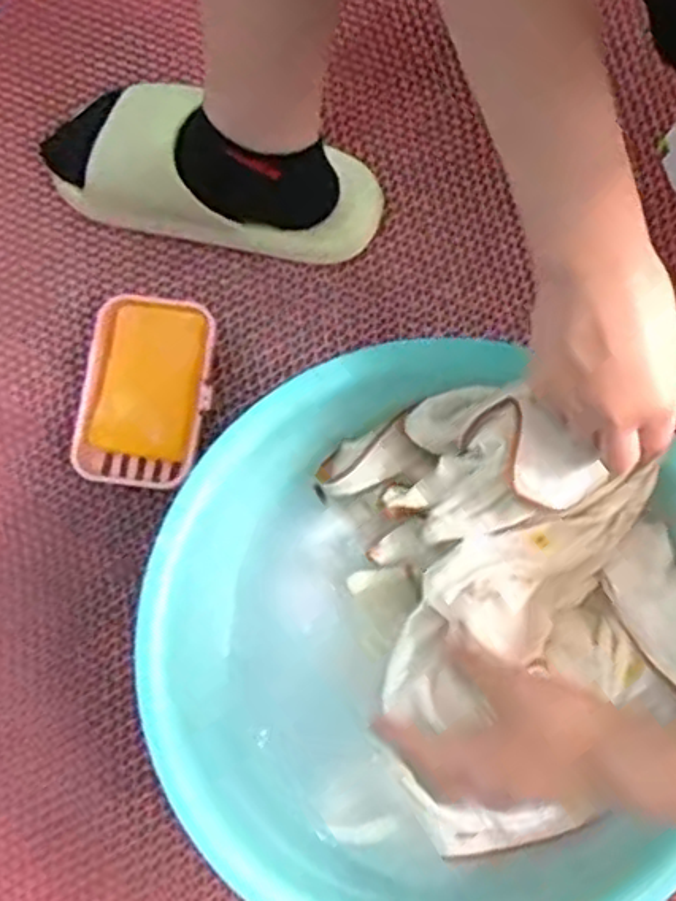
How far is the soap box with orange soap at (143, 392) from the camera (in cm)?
62.9
